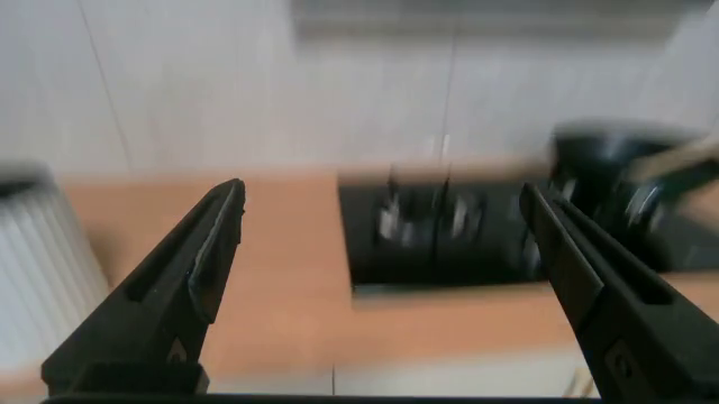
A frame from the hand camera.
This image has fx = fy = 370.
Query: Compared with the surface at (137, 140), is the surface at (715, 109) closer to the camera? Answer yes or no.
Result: no
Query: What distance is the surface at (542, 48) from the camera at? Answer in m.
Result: 0.897
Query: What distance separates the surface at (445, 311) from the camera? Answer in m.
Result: 0.500
